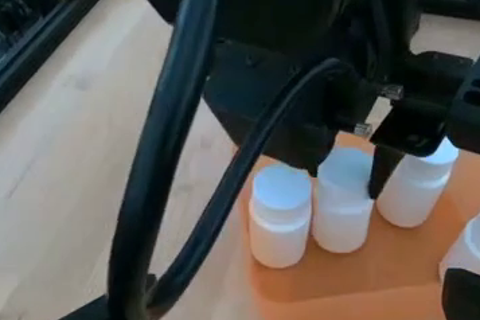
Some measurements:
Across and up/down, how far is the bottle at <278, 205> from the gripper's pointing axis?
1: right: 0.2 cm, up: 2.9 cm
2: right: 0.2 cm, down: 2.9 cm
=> 2
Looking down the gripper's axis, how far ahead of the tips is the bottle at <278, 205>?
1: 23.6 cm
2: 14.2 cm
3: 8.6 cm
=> 2
